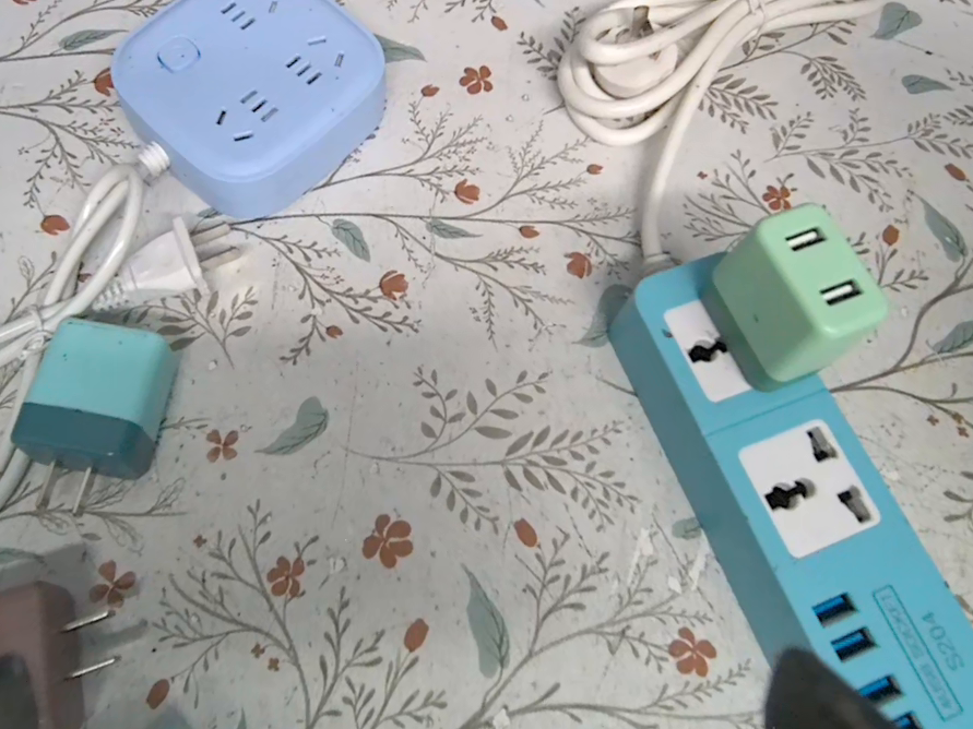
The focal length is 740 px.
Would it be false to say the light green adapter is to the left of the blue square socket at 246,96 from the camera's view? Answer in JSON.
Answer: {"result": "yes"}
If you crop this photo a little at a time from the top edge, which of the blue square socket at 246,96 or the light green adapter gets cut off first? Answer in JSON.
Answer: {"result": "the blue square socket"}
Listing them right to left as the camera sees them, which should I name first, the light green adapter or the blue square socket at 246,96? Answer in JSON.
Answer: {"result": "the light green adapter"}
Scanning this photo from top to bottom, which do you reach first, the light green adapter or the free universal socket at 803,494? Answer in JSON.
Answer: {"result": "the light green adapter"}
